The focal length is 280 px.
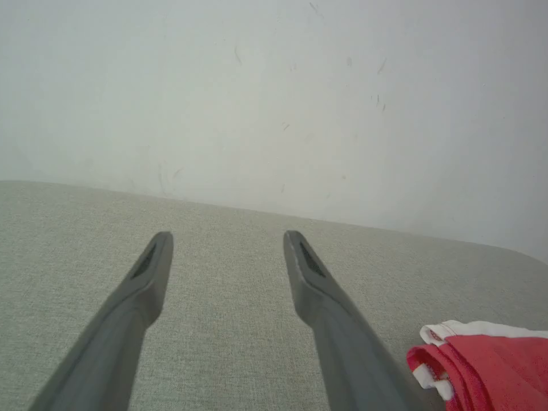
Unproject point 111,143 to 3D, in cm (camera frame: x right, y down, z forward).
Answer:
(-31.9, -12.2, 51.6)

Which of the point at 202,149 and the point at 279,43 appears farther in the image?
the point at 202,149

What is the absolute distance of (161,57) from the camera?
1.521 feet

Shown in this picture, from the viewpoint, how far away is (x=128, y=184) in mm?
560

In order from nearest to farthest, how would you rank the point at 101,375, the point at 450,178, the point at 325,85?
1. the point at 101,375
2. the point at 325,85
3. the point at 450,178

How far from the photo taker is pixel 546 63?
59.0cm

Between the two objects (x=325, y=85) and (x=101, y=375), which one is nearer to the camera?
(x=101, y=375)

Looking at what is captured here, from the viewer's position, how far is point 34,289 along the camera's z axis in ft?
0.707

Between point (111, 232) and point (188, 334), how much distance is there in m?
0.168

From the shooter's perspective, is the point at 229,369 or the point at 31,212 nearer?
the point at 229,369

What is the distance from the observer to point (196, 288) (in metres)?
0.262

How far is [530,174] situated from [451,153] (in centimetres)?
23.4

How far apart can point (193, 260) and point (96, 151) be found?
0.383 metres

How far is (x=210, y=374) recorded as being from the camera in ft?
0.649

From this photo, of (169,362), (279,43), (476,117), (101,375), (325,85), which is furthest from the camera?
(476,117)

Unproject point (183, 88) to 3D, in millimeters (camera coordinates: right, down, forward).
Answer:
(-166, -214, 494)

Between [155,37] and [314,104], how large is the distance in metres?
0.309

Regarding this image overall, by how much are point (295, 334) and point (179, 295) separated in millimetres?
107

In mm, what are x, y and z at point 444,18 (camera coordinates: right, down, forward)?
(304, -334, 518)

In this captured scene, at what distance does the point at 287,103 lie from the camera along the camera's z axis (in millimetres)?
540

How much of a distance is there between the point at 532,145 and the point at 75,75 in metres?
0.964

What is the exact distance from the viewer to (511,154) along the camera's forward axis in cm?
68.0

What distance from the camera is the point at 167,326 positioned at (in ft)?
0.718
